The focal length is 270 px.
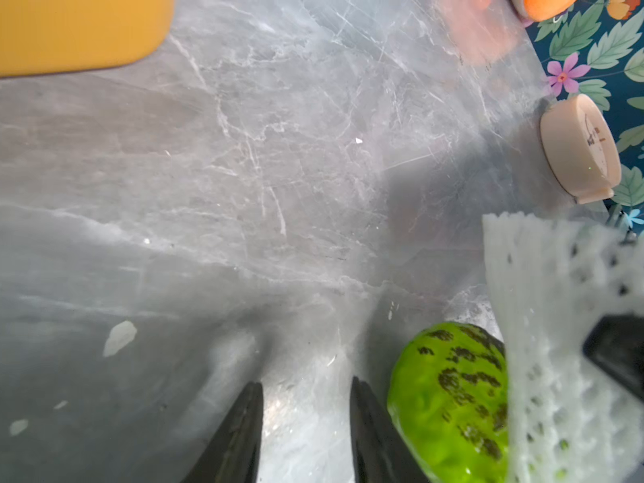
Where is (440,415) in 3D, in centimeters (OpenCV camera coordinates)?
(5.2, 7.2, 12.1)

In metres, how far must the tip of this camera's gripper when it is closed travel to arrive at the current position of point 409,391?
0.065

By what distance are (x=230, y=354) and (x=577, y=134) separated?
1.538 ft

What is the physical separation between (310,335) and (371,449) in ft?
0.255

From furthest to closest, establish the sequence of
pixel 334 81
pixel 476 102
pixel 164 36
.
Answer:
pixel 476 102
pixel 334 81
pixel 164 36

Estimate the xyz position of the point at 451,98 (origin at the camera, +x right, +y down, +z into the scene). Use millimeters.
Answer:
(133, -138, 285)

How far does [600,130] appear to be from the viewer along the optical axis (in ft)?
1.297

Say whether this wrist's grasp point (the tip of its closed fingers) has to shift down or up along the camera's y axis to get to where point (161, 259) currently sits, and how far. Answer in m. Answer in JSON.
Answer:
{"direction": "up", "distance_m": 0.044}

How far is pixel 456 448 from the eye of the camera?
0.368ft

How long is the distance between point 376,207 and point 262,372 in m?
0.124

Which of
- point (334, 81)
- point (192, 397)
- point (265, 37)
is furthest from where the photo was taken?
point (334, 81)

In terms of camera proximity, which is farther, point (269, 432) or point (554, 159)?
point (554, 159)

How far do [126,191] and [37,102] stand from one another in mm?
47

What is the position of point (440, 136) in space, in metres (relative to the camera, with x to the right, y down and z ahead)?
(0.110, -0.092, 0.258)

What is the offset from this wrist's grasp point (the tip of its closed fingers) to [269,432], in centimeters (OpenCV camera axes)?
(-2.1, 3.3, 3.1)

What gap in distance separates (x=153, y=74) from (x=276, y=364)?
152 millimetres

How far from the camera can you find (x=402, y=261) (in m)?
0.196

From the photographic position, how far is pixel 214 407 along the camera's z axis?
4.57 inches

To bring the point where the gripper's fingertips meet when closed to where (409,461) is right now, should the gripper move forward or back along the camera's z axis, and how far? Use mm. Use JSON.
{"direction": "back", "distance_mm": 27}

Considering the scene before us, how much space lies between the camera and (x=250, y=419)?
75 millimetres

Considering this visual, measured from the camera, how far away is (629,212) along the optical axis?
1.658ft

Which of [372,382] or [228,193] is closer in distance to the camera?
[228,193]

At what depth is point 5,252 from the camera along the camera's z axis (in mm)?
93

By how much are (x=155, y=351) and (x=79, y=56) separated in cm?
12.1

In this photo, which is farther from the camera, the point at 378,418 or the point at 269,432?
the point at 269,432

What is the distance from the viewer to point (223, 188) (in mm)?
140

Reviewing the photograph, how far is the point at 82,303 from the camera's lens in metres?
0.101
